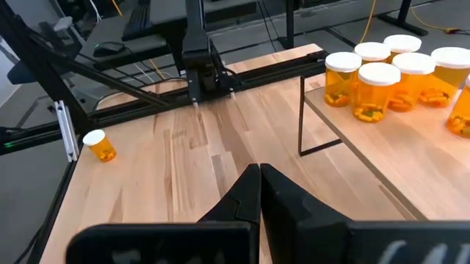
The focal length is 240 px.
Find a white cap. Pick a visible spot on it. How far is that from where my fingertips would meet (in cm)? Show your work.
Where the fingertips would meet: at (262, 172), depth ≈ 10.9 cm
White cap: at (372, 51), depth ≈ 32.0 cm
Forward = object depth - fingertip depth = 32.0 - 10.9 = 21.1 cm
Right of the fingertips ≈ 17.0 cm
Down from the fingertips ≈ -12.7 cm
Total distance = √(forward² + right² + down²) = √(21.1² + 17.0² + (-12.7)²) = 29.9 cm
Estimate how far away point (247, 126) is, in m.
0.572
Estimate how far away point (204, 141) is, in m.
0.555
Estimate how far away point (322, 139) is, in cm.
50.3
